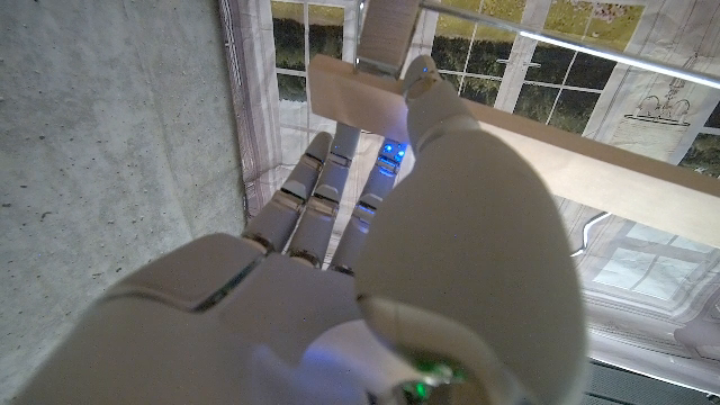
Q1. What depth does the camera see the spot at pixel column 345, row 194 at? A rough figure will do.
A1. Approximately 723 mm

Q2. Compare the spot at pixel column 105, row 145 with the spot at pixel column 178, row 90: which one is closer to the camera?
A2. The spot at pixel column 105, row 145

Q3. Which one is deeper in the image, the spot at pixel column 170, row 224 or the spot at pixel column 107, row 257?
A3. The spot at pixel column 170, row 224

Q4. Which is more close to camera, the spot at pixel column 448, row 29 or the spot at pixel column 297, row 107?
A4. The spot at pixel column 448, row 29

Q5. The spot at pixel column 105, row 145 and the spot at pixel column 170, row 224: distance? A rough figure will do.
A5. Approximately 213 mm

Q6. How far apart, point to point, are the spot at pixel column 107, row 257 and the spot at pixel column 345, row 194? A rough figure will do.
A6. Approximately 516 mm

